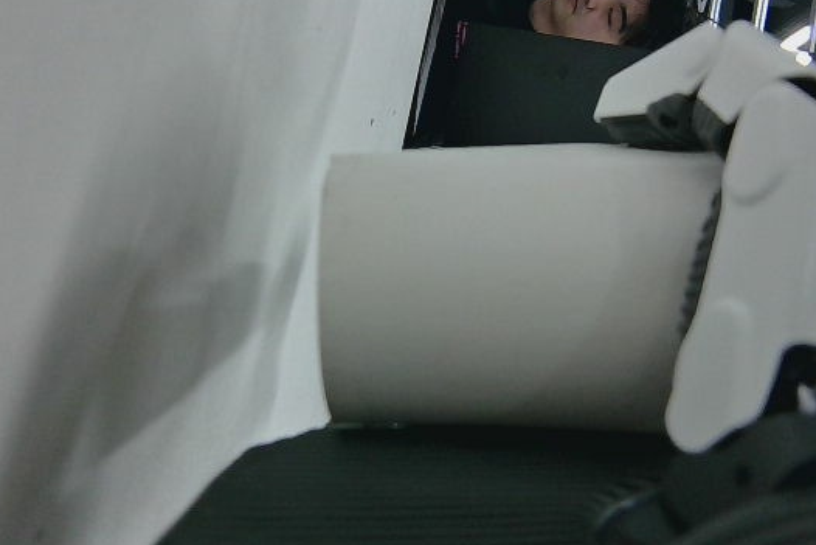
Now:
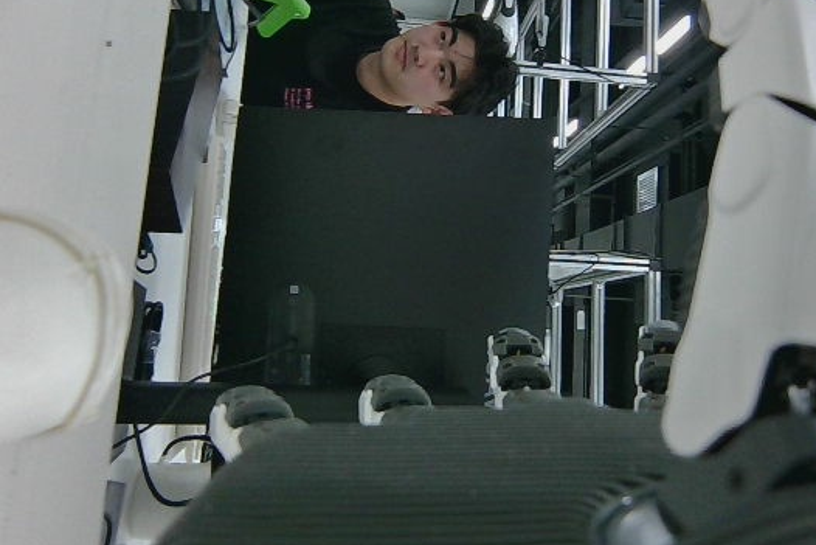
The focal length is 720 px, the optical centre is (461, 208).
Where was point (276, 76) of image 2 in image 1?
[452, 9]
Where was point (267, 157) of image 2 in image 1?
[491, 76]
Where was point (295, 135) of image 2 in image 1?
[521, 57]
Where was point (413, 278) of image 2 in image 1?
hidden
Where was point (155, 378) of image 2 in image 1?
hidden
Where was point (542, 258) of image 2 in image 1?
hidden
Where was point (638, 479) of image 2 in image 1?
on the gripper
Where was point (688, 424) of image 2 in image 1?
on the gripper
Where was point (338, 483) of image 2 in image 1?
on the gripper
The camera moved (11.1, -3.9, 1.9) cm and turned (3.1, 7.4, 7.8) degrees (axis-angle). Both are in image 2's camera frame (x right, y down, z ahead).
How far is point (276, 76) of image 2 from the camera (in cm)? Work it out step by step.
Same point in image 1: (452, 9)
Lens distortion: small
Corrected for the turn = (452, 9) rotated by (-3.1, -7.4, -7.8) degrees = (335, 57)
Shift in x = 335 − 276 = 59 px
Pixels from centre = 335 − 461 = -126 px
Depth = (focal length × move right − pixels from centre × move ahead) / shift = (720 × 11.1 − (-126) × 1.9) / 59 = (7992 − (-239.4)) / 59 = 8231.4 / 59 = 139.5 cm
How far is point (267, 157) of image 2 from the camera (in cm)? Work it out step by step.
Same point in image 1: (491, 76)
Lens distortion: small
Corrected for the turn = (491, 76) rotated by (-3.1, -7.4, -7.8) degrees = (383, 119)
Shift in x = 383 − 267 = 116 px
Pixels from centre = 383 − 461 = -78 px
Depth = (focal length × move right − pixels from centre × move ahead) / shift = (720 × 11.1 − (-78) × 1.9) / 116 = (7992 − (-148.2)) / 116 = 8140.2 / 116 = 70.2 cm
